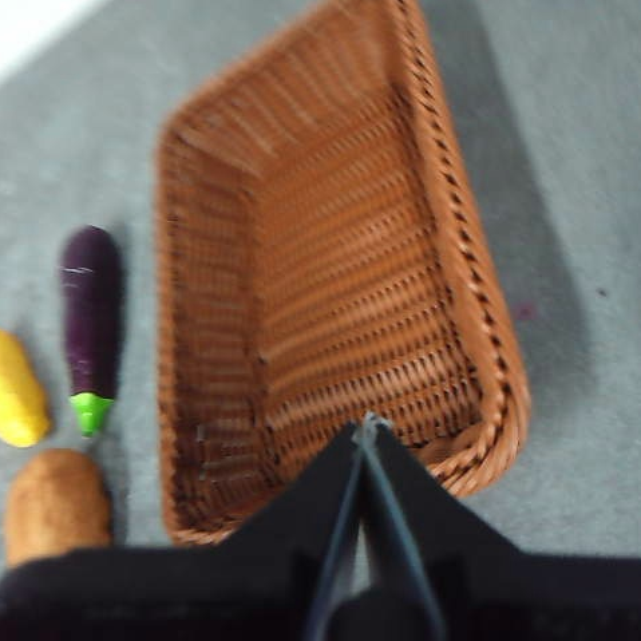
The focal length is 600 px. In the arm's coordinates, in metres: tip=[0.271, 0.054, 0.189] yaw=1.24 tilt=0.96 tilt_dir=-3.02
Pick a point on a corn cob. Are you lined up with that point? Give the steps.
Corn cob: pixel (6, 387)
Spot straight below the gripper: (587, 544)
Gap right in the image ~ -0.402 m
Gap up in the image ~ 0.125 m
Image right, in the arm's axes = (cos(yaw), sin(yaw)) = (cos(1.24), sin(1.24)) = (0.325, 0.946)
Image up, in the arm's axes = (-sin(yaw), cos(yaw)) = (-0.946, 0.325)
Move = gap right * image right + gap up * image up = -0.402 * (0.325, 0.946) + 0.125 * (-0.946, 0.325) = (-0.249, -0.340) m
Target = tip + move = (0.271, 0.054) + (-0.249, -0.340) = (0.022, -0.286) m
Length of the move = sqrt((-0.249)**2 + (-0.340)**2) = 0.421 m
Lined up (within 0.02 m)? 0.421 >= 0.02, so no
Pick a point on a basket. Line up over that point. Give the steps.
Basket: pixel (333, 254)
Spot straight below the gripper: (587, 544)
Gap right in the image ~ -0.112 m
Gap up in the image ~ 0.161 m
Image right, in the arm's axes = (cos(yaw), sin(yaw)) = (cos(1.24), sin(1.24)) = (0.325, 0.946)
Image up, in the arm's axes = (-sin(yaw), cos(yaw)) = (-0.946, 0.325)
Move = gap right * image right + gap up * image up = -0.112 * (0.325, 0.946) + 0.161 * (-0.946, 0.325) = (-0.189, -0.054) m
Target = tip + move = (0.271, 0.054) + (-0.189, -0.054) = (0.082, 0.000) m
Length of the move = sqrt((-0.189)**2 + (-0.054)**2) = 0.197 m
Lined up before the move (within 0.02 m)? 0.197 >= 0.02, so no
